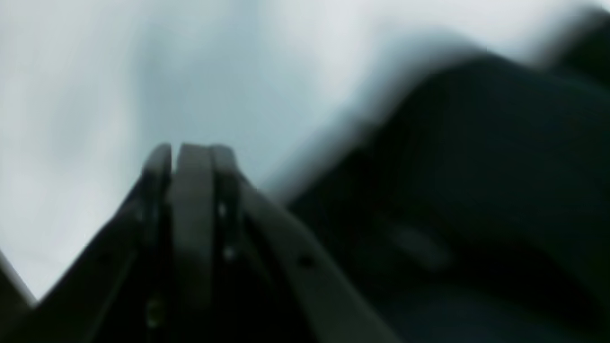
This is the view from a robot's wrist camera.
How far from the camera would you say the point at column 2, row 109 is, in cm? 25.4 cm from the camera.
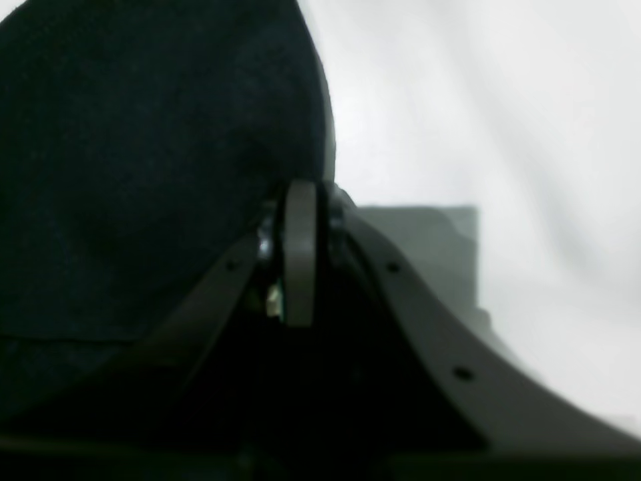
How far from the camera would you say the point at column 361, row 155 is, in cm? 12.2 cm from the camera.
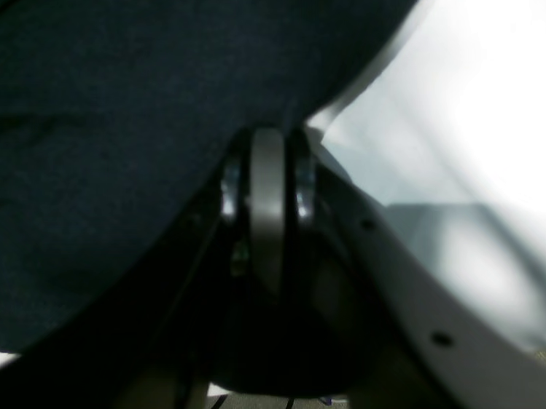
How far from the camera would you say the point at column 114, row 148 is, in cm? 13.3 cm from the camera.
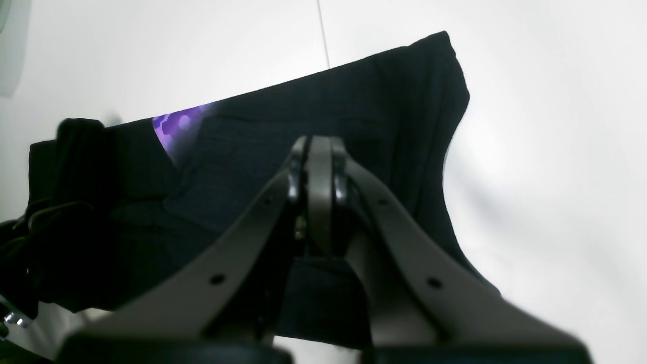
How far from the camera would you say the point at column 439, row 65 is, in cm? 17.4 cm from the camera.
